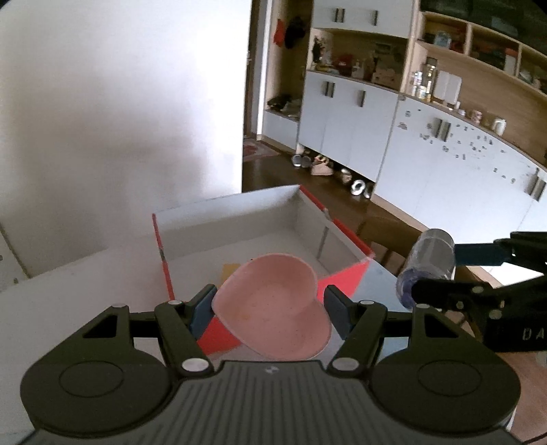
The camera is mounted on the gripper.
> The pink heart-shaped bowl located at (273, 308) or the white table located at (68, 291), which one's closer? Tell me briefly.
Pretty sure it's the pink heart-shaped bowl.
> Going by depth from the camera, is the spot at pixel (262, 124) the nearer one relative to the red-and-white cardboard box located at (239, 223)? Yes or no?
no
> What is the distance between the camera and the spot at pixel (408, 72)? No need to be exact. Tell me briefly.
Approximately 144 cm.
